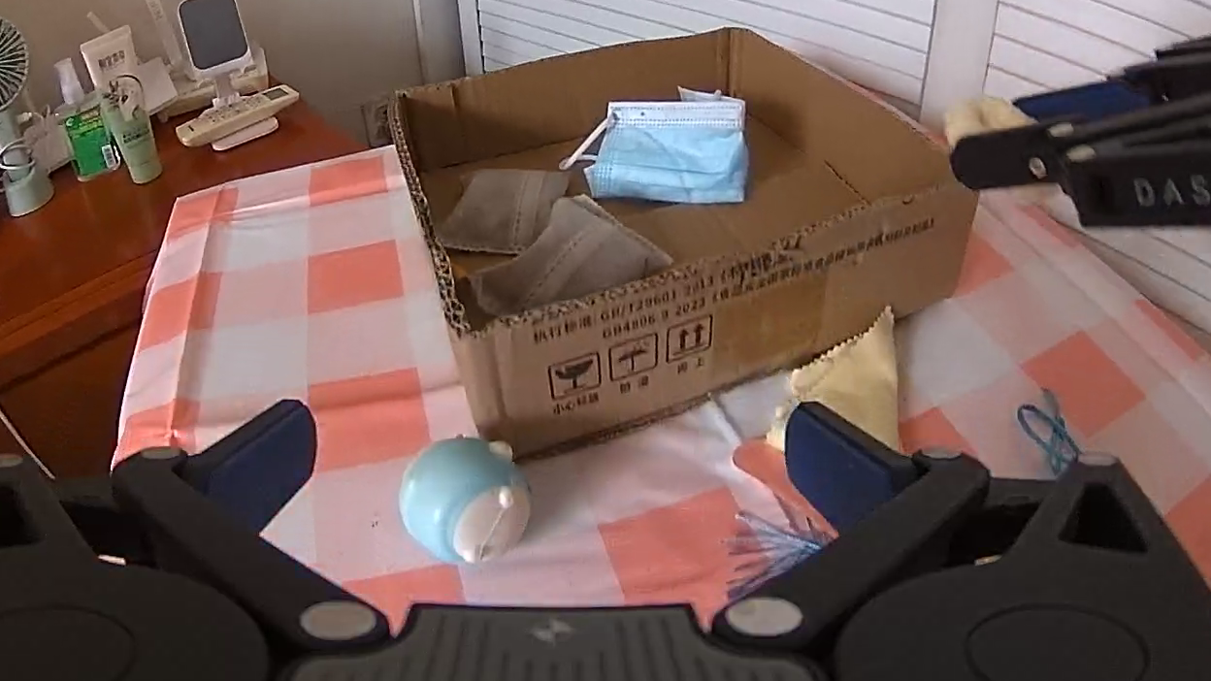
Question: In a list sorted by increasing x-coordinate, would an object exactly at the image centre come after or before the cardboard box seen at (858,217)?
Answer: before

Question: In a horizontally flipped copy of this photo, which side of the blue face mask would the blue round toy be on: right or left?
Answer: right

Question: Looking from the bottom of the picture upward, is the blue round toy seen earlier than the blue face mask?
Answer: yes

Question: Would the cardboard box seen at (858,217) be left of centre in a horizontally flipped copy of this image?
Answer: yes

Question: If the two objects were actually the same size, which would look bigger in the image, the blue round toy or the blue face mask?
Answer: the blue round toy

